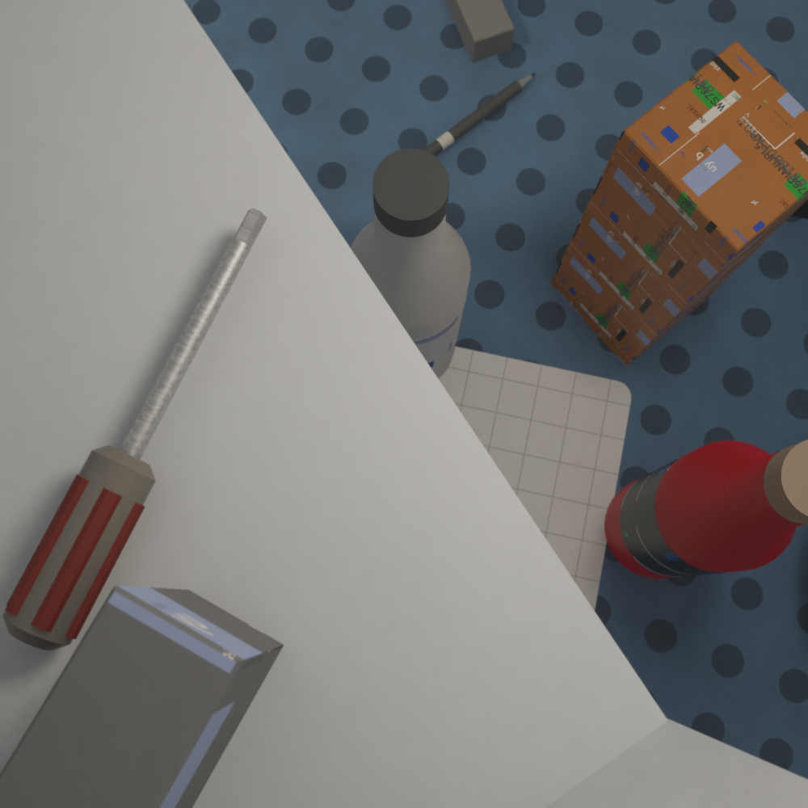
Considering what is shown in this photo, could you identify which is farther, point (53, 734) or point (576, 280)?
point (576, 280)

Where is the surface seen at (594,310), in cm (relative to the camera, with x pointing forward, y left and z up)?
(56.9, -11.5, 5.6)

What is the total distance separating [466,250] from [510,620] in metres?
0.247

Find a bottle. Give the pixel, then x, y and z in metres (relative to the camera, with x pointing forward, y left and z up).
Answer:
(710,511), at (0.405, -0.132, -0.046)

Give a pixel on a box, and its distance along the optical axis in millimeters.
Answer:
(686, 201), 401 millimeters

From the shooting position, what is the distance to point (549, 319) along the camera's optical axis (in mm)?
595

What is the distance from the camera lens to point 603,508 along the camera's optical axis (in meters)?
0.570

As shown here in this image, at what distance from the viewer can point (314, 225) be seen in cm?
26.7

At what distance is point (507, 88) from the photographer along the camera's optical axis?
619 mm

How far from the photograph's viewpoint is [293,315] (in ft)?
0.859

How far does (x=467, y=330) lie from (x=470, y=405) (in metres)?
0.048

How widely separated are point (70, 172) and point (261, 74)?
39.0cm

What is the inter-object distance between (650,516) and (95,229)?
306 millimetres

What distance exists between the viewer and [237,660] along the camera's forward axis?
0.178 metres

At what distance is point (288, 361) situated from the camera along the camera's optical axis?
0.850 ft

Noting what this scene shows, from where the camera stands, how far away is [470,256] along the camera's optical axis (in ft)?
1.979

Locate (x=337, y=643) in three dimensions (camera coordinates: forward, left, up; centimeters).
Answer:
(24.4, 1.7, -6.2)

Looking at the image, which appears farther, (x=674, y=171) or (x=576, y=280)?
(x=576, y=280)

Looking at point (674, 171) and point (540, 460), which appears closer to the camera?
point (674, 171)
